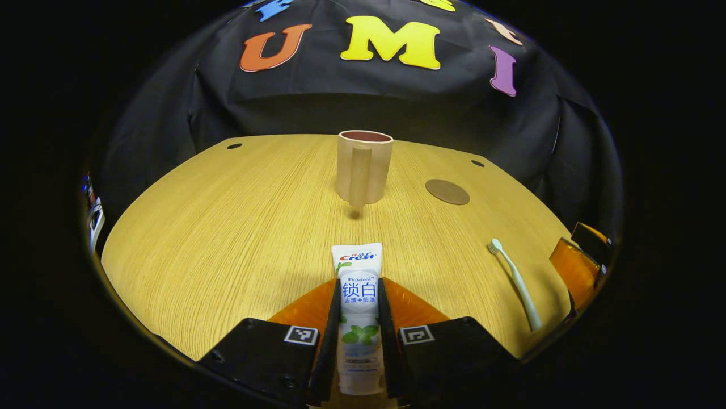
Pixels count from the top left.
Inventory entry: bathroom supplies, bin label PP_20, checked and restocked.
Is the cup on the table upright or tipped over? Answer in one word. Upright
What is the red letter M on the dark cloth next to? The letter M is yellow, not red, and it is next to an orange letter U.
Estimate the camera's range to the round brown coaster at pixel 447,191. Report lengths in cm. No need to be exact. ~31 cm.
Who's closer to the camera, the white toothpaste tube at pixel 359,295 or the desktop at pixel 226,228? The white toothpaste tube.
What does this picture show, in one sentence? A gripper holds a tube of Crest toothpaste over a wooden table with a cup, a round brown disc and a toothbrush on it, in front of a dark cloth with colorful letters.
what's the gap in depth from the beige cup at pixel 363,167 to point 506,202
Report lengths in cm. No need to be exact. ~12 cm.
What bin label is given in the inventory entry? The bin label is PP_20.
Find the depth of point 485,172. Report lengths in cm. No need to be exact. ~43 cm.
